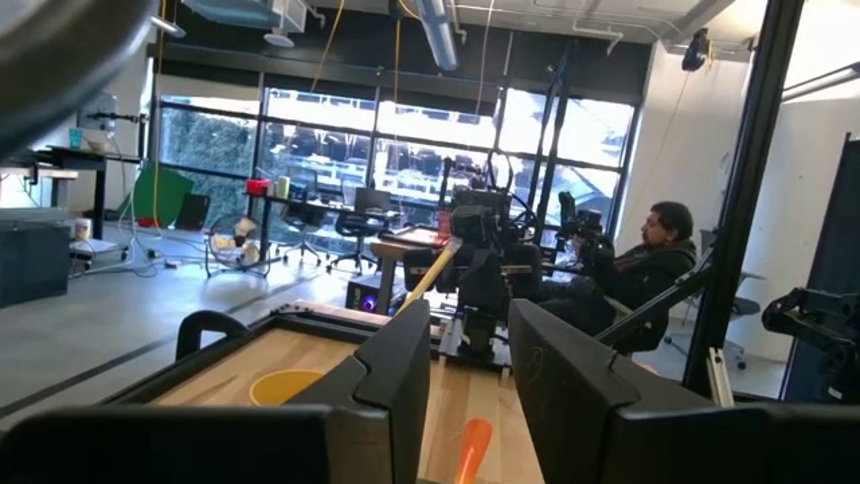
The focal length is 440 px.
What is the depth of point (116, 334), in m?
2.602
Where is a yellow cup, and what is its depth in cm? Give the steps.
Pixel: (282, 383)
Edges: (250, 398), (319, 371)
Size in pixels = √((319 − 250)² + (398 − 371)²) = 74 px
Real size ≈ 6.3 cm
Distance = focal length × real size ÷ size in pixels = 440 × 6.3 ÷ 74 = 37.5 cm
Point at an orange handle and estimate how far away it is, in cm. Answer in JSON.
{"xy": [479, 429], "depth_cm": 33.6}
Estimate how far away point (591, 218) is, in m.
2.196
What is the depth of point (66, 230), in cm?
300.6
